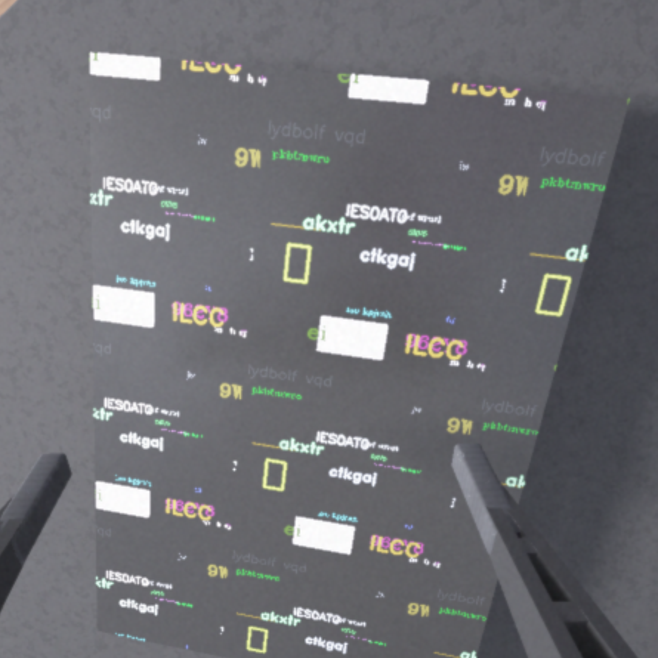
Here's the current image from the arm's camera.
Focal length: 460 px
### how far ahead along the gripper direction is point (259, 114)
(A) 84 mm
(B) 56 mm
B

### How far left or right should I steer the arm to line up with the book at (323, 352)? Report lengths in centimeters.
Right: 1.8 cm

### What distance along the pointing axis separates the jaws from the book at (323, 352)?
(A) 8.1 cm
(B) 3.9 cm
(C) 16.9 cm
B

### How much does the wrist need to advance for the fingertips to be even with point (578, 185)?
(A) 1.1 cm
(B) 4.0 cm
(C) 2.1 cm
B

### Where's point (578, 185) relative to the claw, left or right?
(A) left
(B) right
B

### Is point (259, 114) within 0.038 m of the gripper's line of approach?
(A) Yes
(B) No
B

